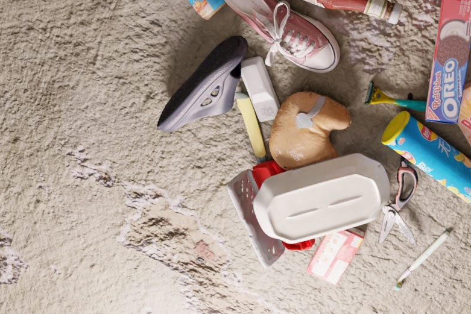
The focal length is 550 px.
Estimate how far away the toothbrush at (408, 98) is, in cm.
104.2
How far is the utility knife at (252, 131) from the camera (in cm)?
109.6
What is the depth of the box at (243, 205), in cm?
110.9
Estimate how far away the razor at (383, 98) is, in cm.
99.0
